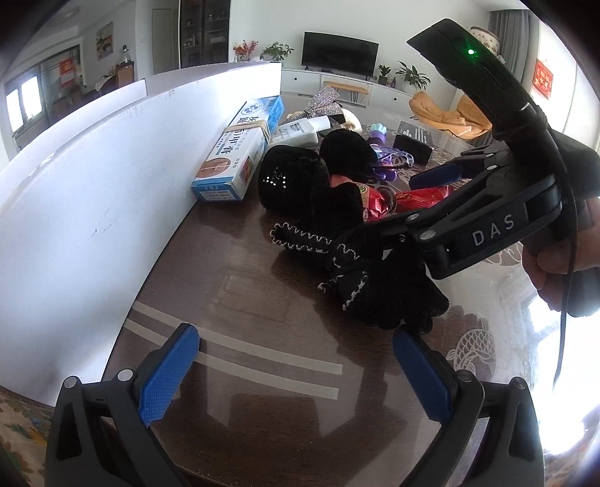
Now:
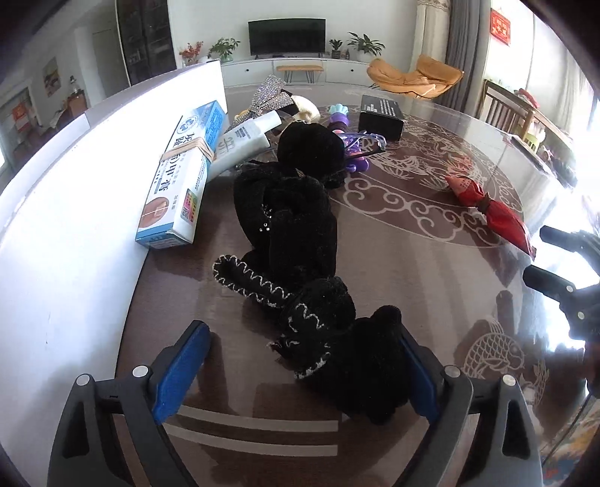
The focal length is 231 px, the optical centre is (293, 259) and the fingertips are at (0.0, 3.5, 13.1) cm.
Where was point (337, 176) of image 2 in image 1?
[369, 179]
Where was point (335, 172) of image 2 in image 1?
[367, 176]
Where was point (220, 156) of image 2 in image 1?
[275, 141]
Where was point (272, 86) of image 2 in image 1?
[327, 95]
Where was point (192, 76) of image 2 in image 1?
[257, 71]
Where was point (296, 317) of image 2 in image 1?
[338, 255]
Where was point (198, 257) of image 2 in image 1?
[241, 218]
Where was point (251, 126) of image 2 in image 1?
[305, 124]
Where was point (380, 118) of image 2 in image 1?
[412, 142]
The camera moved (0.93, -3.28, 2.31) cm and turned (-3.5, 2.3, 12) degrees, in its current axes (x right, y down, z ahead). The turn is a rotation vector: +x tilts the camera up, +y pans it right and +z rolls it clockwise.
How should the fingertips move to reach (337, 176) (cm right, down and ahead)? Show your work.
In image 1: (369, 179)
Lens distortion: too large to triangulate
Estimated depth: about 15.5 cm
Right of the camera: about 3.1 cm
Down from the camera: about -6.0 cm
Offset = (right, down, depth) - fingertips = (3.1, -6.0, 15.5) - (0.0, 3.5, 13.1) = (3.1, -9.5, 2.4) cm
Would closing now pinch that exact spot? no
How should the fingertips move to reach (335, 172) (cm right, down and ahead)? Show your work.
In image 1: (367, 176)
Lens distortion: too large to triangulate
Estimated depth: about 14.7 cm
Right of the camera: about 2.8 cm
Down from the camera: about -5.9 cm
Offset = (right, down, depth) - fingertips = (2.8, -5.9, 14.7) - (0.0, 3.5, 13.1) = (2.8, -9.4, 1.6) cm
Would closing now pinch that exact spot? no
